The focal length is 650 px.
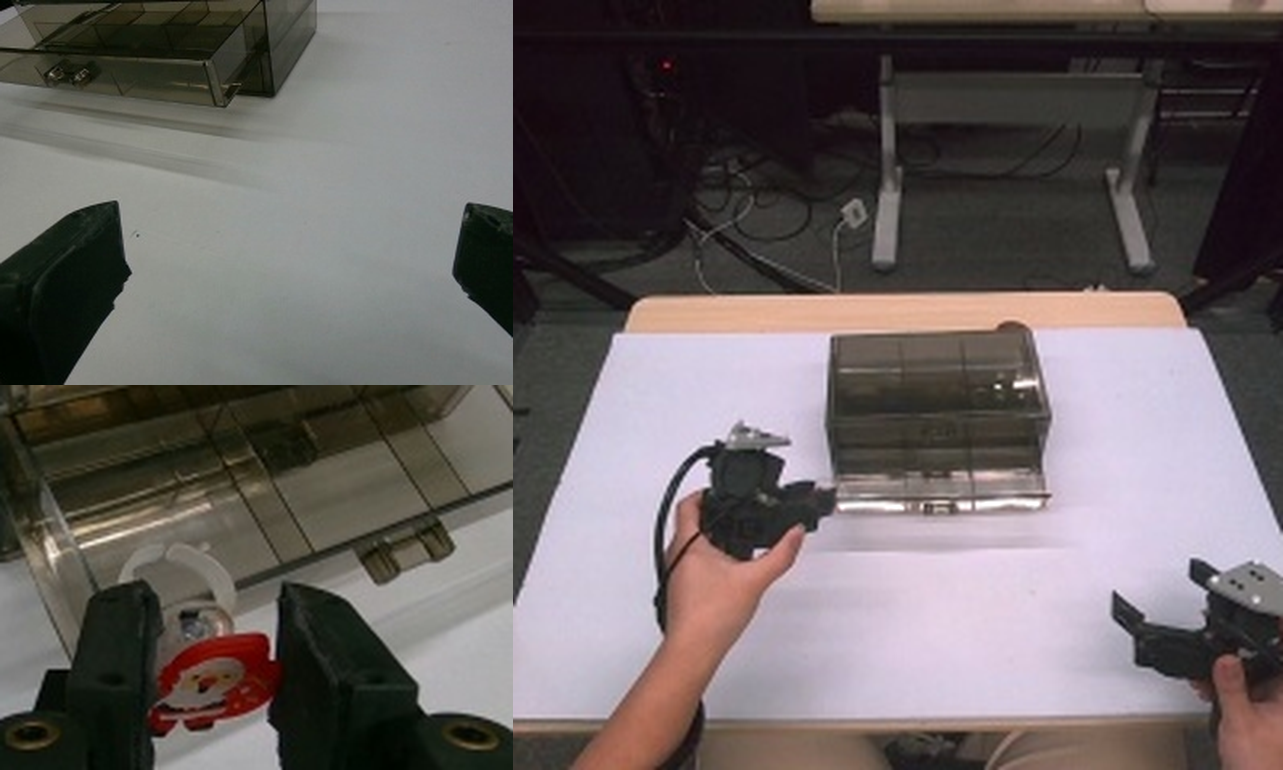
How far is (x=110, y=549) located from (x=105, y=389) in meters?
0.071

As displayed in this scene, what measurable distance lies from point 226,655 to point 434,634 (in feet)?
0.615

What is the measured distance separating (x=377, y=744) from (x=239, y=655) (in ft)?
0.087

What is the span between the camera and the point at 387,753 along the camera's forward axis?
3.26 inches

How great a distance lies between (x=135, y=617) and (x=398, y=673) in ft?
0.126

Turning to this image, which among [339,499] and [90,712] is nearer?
[90,712]

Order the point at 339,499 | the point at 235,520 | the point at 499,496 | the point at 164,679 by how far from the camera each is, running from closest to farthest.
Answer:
the point at 164,679
the point at 499,496
the point at 235,520
the point at 339,499

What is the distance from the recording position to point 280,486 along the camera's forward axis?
282 millimetres

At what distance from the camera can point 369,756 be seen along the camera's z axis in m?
0.083

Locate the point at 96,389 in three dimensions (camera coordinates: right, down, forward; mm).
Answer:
(-45, -52, 180)

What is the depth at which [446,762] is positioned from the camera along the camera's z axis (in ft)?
0.234

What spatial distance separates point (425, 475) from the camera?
1.035 ft

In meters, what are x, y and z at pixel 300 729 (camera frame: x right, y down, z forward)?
(0.006, 0.022, 0.094)

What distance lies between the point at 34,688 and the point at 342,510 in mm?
151

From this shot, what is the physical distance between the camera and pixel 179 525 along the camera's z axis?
0.831 ft

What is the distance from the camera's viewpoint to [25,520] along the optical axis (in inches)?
7.57

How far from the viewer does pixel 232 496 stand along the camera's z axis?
10.66 inches

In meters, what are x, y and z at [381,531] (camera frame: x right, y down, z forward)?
(0.036, -0.013, 0.202)

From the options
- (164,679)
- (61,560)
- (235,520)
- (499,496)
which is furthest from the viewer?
(235,520)

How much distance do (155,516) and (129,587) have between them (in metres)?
0.146

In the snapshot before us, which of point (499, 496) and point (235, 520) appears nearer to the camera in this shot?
point (499, 496)

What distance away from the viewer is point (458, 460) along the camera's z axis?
0.329 m

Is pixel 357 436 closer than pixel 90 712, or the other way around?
pixel 90 712
